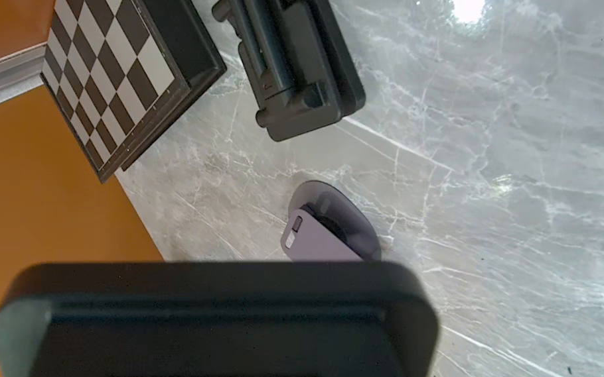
Prompt: From this vantage point, how far off is the spot at pixel column 185, row 233? (Unit: millimeters)
Response: 557mm

Prompt: I want to know how far the spot at pixel column 472, row 301 is from the camera. (Unit: millimeters)
Response: 300mm

Prompt: Please compare the spot at pixel column 521, row 285 and the spot at pixel column 141, row 4 and say which is nearer to the camera.
Response: the spot at pixel column 521, row 285

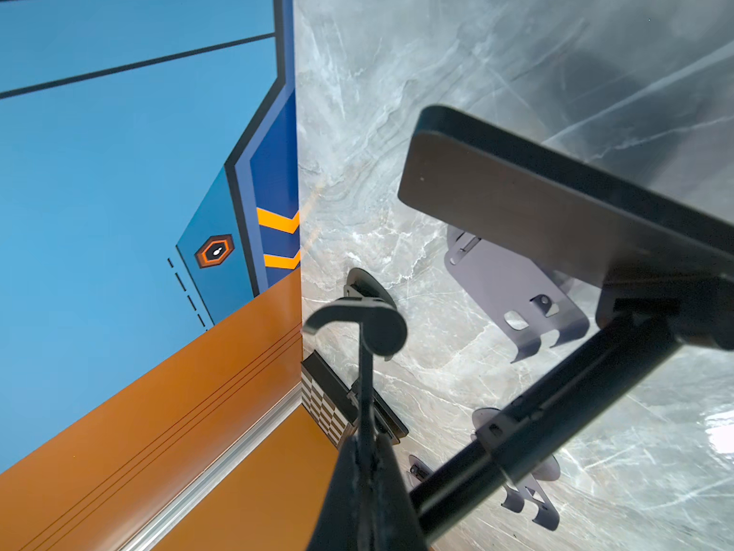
Prompt: From this vantage point, how far off is the spot at pixel column 626, row 386? (Unit: millimeters)
Response: 109mm

Prompt: I want to know how far the spot at pixel column 280, row 143 is from the camera. (Unit: millimeters)
Response: 327mm

Prompt: Please compare the spot at pixel column 477, row 108 and the spot at pixel column 595, row 463 and say which is nearer to the camera.
Response: the spot at pixel column 477, row 108

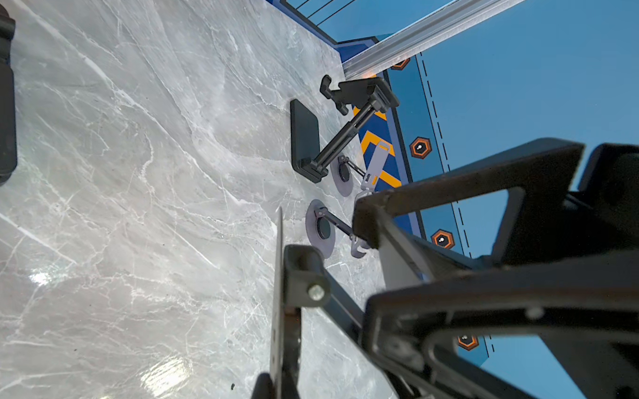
Prompt: From this vantage point, how far off is the spot at pixel column 118, row 50? (Unit: millimeters)
Response: 255mm

Prompt: I want to know how far the spot at pixel column 552, row 217 is from the camera. (Unit: millimeters)
Response: 118mm

Prompt: Please compare the spot at pixel column 295, row 350 and the spot at pixel column 367, row 158 and say which is nearer to the camera.
Response: the spot at pixel column 295, row 350

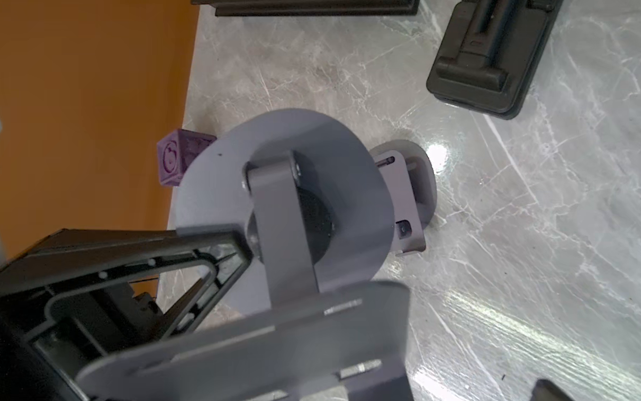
Prompt: From this vantage point, how far off is the spot at pixel column 592, row 85? (Unit: millimeters)
Response: 221mm

Prompt: I want to know how far the spot at pixel column 218, row 196 is from the camera. (Unit: millimeters)
Response: 141mm

Prompt: Please compare the spot at pixel column 67, row 312 and the spot at pixel column 421, row 242 and say which is nearer to the camera.
Response: the spot at pixel column 67, row 312

